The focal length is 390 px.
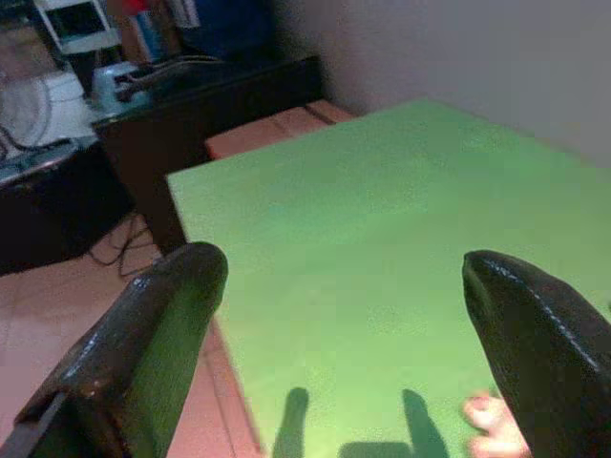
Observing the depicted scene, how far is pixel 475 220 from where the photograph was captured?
409 mm

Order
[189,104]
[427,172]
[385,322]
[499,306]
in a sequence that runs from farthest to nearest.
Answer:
[189,104] → [427,172] → [385,322] → [499,306]

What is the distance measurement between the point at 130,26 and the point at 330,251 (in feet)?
3.330

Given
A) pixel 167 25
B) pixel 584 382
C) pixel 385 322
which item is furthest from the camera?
pixel 167 25

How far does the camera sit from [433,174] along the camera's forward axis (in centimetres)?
49.2

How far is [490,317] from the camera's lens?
0.287 ft

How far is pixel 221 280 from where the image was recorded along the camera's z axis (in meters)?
0.101

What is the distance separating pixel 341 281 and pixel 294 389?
11.3cm

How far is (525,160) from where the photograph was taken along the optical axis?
487 mm

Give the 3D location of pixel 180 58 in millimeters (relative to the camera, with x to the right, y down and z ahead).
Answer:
(-354, -472, 1048)

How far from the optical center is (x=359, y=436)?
255 mm

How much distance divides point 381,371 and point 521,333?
0.229 m

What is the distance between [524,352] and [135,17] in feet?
4.065

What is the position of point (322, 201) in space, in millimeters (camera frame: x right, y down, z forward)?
(14, -36, 473)

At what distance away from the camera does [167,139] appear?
89.2 centimetres

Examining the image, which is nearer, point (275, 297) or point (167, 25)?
point (275, 297)

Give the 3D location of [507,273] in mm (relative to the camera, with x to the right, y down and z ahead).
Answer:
(42, 9, 83)

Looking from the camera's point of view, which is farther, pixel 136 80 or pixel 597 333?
pixel 136 80

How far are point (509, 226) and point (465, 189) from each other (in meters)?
0.078

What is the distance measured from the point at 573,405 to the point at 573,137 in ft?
1.683

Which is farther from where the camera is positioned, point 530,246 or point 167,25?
point 167,25

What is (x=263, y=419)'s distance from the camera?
0.271 metres

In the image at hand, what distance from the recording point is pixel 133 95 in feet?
2.927
